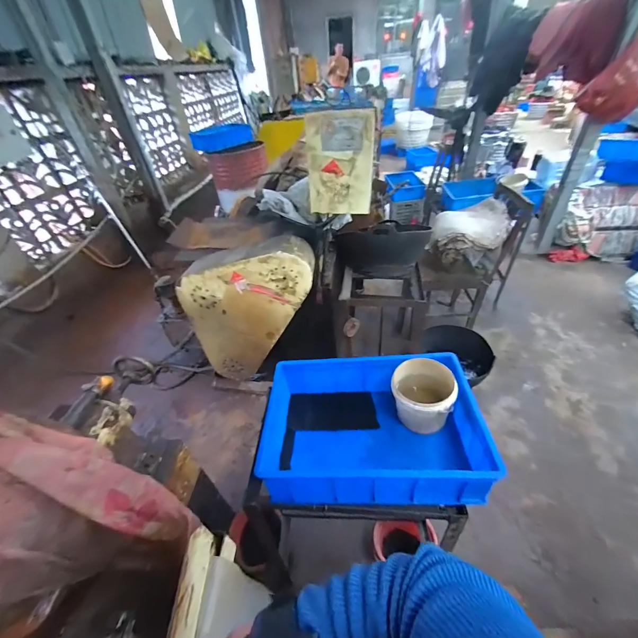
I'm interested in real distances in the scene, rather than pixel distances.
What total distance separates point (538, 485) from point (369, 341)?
1094mm

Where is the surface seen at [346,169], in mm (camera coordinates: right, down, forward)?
(87, -468, 952)

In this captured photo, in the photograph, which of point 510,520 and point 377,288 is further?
point 377,288

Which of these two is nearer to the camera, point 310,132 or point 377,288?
point 310,132

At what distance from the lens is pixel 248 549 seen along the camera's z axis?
104.0cm

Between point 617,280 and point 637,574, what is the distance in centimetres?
185.7

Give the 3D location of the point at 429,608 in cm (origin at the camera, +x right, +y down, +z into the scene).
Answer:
(8.9, 23.4, 24.6)

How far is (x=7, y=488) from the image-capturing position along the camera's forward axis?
0.455 meters

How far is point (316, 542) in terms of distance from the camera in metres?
1.227

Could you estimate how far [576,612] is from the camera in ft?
3.372

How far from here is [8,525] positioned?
43.9 cm

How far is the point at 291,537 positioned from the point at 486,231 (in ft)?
5.511

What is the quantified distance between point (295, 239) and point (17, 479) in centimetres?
97.2

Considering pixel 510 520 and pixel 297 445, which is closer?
pixel 297 445

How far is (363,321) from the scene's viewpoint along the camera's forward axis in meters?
2.015

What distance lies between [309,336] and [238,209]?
88.6cm

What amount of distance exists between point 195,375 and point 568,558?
195.2 centimetres

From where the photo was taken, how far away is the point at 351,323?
139.4 cm

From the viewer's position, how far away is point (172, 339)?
2.046 m

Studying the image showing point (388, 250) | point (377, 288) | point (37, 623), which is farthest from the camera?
point (377, 288)

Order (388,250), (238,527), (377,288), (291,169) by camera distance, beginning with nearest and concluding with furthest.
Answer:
(238,527) < (291,169) < (388,250) < (377,288)

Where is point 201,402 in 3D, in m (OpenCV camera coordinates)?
(-0.701, 0.502, 1.818)

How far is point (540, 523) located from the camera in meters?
1.167
